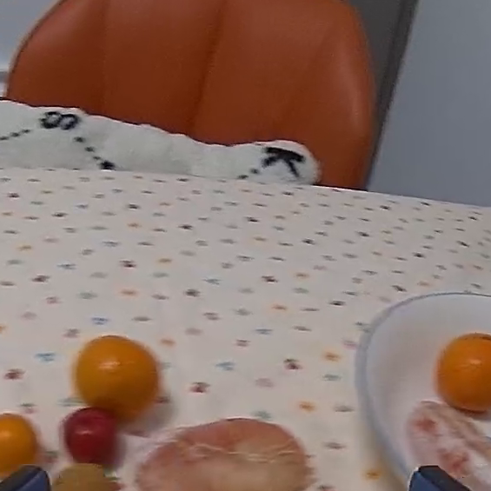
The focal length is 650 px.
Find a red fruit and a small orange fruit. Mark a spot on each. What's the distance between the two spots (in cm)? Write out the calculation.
Red fruit: pixel (90, 434), depth ~ 24.4 cm
Small orange fruit: pixel (8, 441), depth ~ 23.0 cm
Gap across the image ~ 2.9 cm
Depth gap = 24.4 - 23.0 = 1.4 cm
Total distance = sqrt(gap across the image**2 + depth gap**2) = sqrt(2.9**2 + 1.4**2) = 3.2 cm
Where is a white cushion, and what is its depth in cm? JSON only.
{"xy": [119, 143], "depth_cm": 73.3}
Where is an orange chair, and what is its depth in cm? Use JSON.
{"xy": [206, 72], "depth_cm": 81.0}
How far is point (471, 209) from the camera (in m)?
0.596
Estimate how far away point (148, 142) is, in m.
0.741
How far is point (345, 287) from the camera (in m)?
0.412
